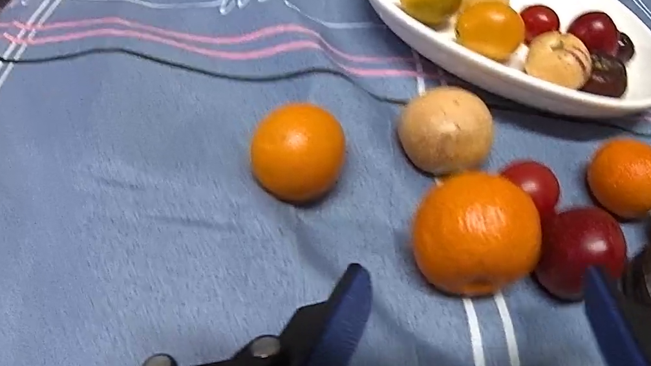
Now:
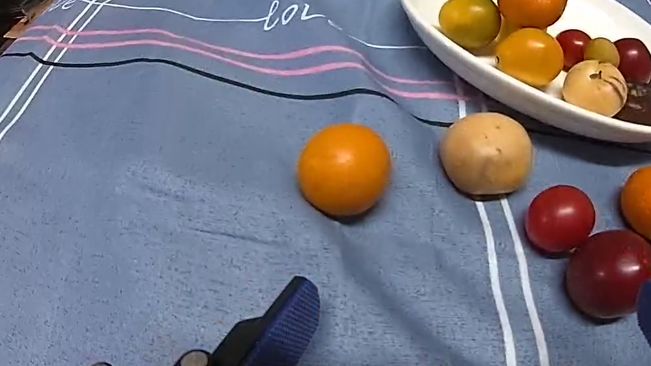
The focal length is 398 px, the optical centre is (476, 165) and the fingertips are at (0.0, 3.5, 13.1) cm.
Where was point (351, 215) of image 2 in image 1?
[306, 198]
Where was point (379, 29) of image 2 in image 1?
[337, 7]
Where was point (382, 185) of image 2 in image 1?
[338, 166]
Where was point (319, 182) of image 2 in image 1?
[272, 165]
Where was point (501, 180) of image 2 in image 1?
[461, 157]
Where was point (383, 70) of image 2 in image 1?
[340, 48]
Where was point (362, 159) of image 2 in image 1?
[316, 140]
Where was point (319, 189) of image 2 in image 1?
[272, 173]
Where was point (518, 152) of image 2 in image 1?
[478, 128]
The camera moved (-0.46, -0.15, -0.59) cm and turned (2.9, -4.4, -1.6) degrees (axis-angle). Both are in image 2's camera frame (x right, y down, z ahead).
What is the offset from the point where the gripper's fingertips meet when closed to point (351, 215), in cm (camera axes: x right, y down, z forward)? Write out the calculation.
Same point in image 1: (306, 198)
Lens distortion: too large to triangulate
Estimated depth ≈ 15.4 cm
Right of the camera ≈ -5.0 cm
Down from the camera ≈ 2.0 cm
From the fingertips = (right, down, depth) - fingertips = (-5.0, 2.0, 15.4) - (0.0, 3.5, 13.1) = (-5.0, -1.5, 2.3) cm
Between the fingers? no
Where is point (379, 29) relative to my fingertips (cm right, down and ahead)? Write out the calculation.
Same point in image 1: (337, 7)
Lens distortion: too large to triangulate
Estimated depth ≈ 26.9 cm
Right of the camera ≈ -7.0 cm
Down from the camera ≈ -9.8 cm
From the fingertips = (right, down, depth) - fingertips = (-7.0, -9.8, 26.9) - (0.0, 3.5, 13.1) = (-7.0, -13.3, 13.8) cm
Between the fingers? no
